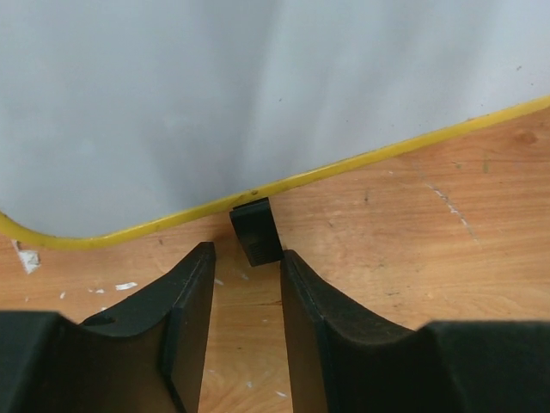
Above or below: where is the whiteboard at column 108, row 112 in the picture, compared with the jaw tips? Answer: above
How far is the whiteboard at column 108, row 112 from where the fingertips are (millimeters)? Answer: ~82 millimetres
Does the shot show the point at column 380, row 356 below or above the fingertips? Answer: below
